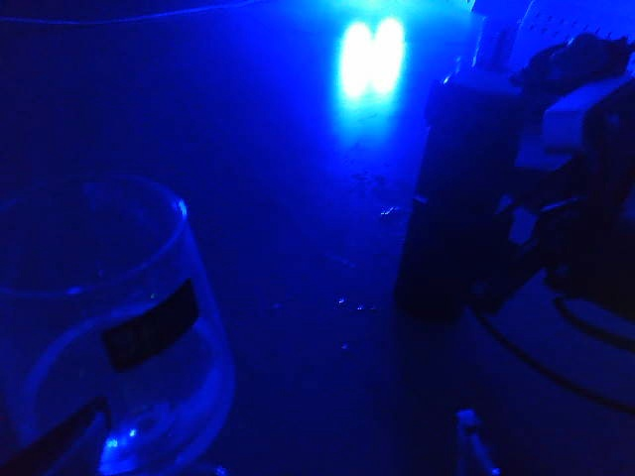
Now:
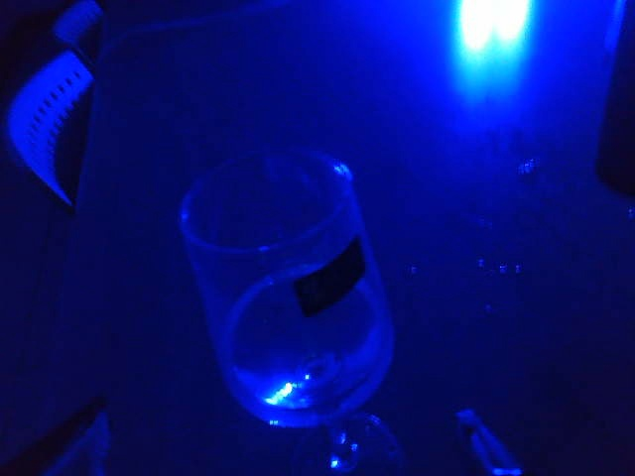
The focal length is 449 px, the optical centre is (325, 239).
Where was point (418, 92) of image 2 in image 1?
[297, 130]
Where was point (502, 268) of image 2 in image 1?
[361, 306]
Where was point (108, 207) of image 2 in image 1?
out of view
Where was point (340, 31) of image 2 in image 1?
[226, 59]
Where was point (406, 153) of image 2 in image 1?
[281, 187]
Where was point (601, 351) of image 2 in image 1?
[442, 388]
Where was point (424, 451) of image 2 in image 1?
out of view
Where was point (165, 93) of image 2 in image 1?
[19, 94]
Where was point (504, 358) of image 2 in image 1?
[357, 396]
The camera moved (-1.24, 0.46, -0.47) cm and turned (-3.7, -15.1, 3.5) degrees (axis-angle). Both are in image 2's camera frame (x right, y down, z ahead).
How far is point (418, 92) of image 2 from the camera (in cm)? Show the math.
Same point in image 1: (297, 130)
Lens distortion: small
With the camera's turn undone = (297, 130) rotated by (3.7, 15.1, -3.5) degrees = (409, 95)
Disparity in x = 409 − 418 = -9 px, too small to triangulate
Depth by eye ≈ 68.2 cm
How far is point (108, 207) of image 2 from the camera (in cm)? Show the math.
Same point in image 1: out of view, so can't triangulate
Depth by eye ≈ 60.1 cm
